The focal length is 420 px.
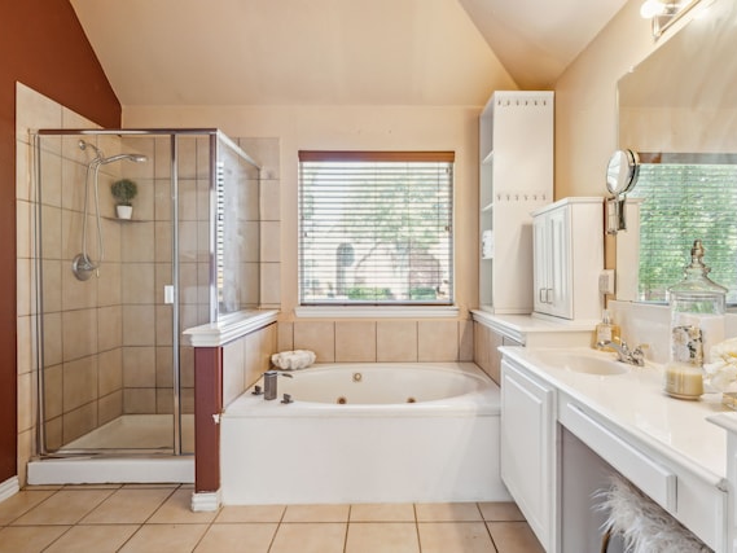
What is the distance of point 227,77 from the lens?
2834 millimetres

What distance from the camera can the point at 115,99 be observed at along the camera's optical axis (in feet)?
9.78

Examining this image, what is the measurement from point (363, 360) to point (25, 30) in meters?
2.65

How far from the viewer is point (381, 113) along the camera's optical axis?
2981 mm

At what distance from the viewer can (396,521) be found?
6.17 feet

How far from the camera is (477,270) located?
2990 millimetres

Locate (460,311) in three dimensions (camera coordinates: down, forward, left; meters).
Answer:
(0.25, 2.99, -0.66)

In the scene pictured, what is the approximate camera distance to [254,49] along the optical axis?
106 inches

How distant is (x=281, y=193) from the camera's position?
302 centimetres

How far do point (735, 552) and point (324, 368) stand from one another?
7.73 feet

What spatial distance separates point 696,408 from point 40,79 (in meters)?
3.21

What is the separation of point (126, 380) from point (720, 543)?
2.79m

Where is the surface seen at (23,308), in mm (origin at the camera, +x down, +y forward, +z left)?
(166, 2218, 1763)

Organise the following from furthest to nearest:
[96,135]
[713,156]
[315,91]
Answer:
[315,91], [96,135], [713,156]

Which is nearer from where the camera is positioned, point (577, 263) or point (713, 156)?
point (713, 156)

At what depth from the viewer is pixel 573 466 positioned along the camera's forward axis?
4.58 feet

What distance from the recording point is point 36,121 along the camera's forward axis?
229 centimetres

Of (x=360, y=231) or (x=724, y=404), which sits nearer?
(x=724, y=404)

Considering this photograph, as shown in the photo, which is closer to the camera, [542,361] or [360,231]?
[542,361]

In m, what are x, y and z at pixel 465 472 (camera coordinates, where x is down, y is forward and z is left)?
(0.94, 2.02, -0.47)

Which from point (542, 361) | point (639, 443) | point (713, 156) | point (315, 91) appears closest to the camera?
point (639, 443)

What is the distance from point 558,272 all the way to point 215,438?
1.87 metres

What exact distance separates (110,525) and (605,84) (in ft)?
9.94
